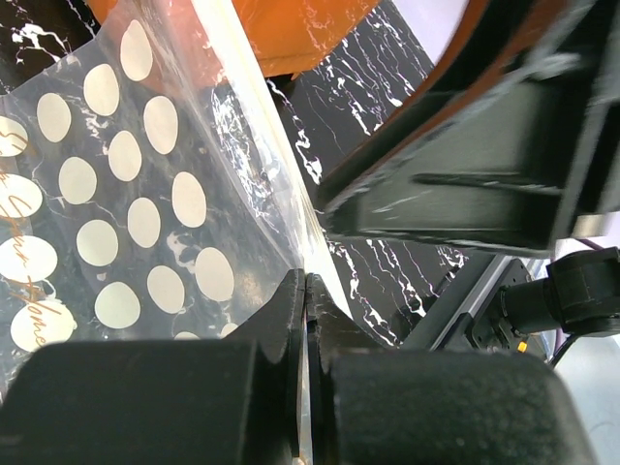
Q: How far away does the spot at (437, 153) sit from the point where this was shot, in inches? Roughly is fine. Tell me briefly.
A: Its depth is about 5 in.
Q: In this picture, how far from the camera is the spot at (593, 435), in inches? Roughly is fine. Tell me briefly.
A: Looks like 20 in.
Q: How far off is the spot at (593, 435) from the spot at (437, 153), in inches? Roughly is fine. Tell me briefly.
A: Around 24 in, point to point.
